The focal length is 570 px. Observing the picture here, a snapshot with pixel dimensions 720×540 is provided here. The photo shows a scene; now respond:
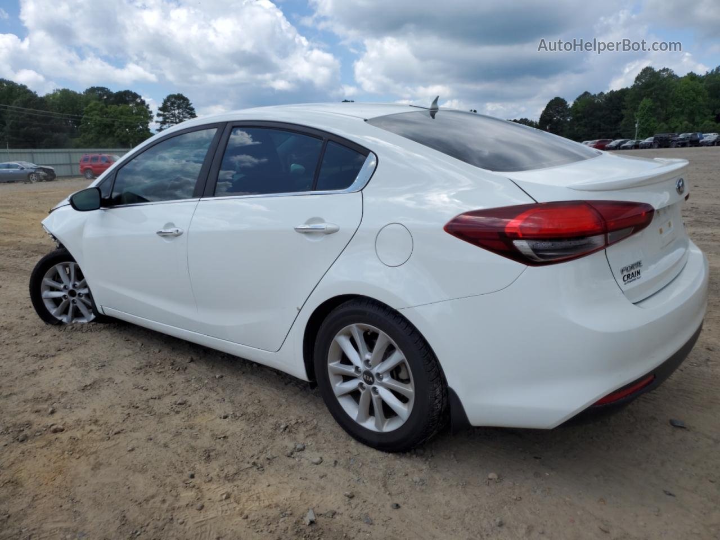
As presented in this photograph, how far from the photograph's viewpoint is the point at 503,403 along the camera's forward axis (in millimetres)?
2303

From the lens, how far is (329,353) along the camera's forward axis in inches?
110

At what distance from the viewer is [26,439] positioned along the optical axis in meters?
2.97

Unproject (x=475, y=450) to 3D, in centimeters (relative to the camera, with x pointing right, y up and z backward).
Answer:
(57, -89, -279)

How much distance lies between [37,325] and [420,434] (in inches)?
147

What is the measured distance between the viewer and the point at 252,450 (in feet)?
9.30

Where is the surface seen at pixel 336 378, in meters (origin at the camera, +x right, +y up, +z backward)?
(-0.12, -0.55, -2.83)

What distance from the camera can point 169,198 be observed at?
3611 millimetres

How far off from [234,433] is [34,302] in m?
2.68

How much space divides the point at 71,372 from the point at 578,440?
10.4 ft

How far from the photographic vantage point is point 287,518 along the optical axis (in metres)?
2.34

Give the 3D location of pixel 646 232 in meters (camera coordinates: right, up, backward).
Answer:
(1.22, 0.16, -2.40)

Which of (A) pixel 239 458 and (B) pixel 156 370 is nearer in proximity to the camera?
(A) pixel 239 458

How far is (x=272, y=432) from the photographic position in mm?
3010

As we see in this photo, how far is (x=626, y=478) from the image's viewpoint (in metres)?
2.51

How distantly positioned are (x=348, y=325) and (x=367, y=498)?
0.77m

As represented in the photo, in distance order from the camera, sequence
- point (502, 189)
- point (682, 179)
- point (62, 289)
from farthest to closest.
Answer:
point (62, 289)
point (682, 179)
point (502, 189)

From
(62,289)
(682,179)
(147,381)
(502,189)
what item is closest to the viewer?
(502,189)

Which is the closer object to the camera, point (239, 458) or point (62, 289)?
point (239, 458)

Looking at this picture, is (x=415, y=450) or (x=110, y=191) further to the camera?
(x=110, y=191)

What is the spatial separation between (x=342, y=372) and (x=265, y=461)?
1.86 ft

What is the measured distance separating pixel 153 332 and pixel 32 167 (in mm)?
34415

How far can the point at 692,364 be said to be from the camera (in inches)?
141
